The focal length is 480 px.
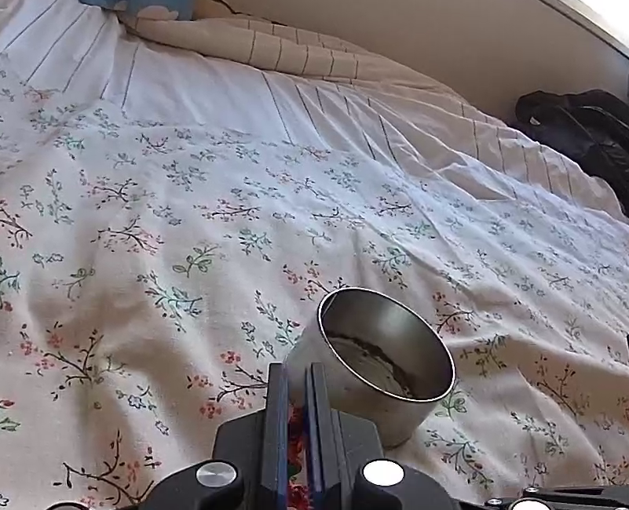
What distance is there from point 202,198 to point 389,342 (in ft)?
0.707

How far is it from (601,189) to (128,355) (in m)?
1.007

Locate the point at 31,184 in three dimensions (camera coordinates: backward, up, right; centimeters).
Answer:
(-32.8, 5.5, -21.8)

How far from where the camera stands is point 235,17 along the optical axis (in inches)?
37.46

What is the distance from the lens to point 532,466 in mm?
292

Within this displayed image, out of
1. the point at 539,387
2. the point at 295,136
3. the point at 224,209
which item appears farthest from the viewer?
the point at 295,136

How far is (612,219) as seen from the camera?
850 millimetres

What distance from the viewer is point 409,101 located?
0.916 m

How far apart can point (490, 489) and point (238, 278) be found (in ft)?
0.735

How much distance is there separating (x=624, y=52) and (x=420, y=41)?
74.1 centimetres

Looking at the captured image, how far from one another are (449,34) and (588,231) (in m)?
0.664

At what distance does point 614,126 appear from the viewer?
3.280ft

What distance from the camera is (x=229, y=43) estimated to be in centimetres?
86.6

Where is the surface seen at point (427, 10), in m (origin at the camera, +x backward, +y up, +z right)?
(-1.100, 0.620, 0.295)

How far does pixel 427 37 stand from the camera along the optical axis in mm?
1135

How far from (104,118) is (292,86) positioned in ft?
1.306

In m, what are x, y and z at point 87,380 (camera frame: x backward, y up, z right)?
(-0.247, -0.071, -0.128)

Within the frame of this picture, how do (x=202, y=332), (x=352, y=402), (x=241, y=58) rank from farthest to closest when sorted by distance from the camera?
(x=241, y=58) → (x=202, y=332) → (x=352, y=402)

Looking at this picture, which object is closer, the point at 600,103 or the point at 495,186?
the point at 495,186

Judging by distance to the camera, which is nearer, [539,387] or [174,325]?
[174,325]

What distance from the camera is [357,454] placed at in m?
0.089

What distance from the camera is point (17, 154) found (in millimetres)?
398

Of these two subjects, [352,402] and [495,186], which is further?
[495,186]
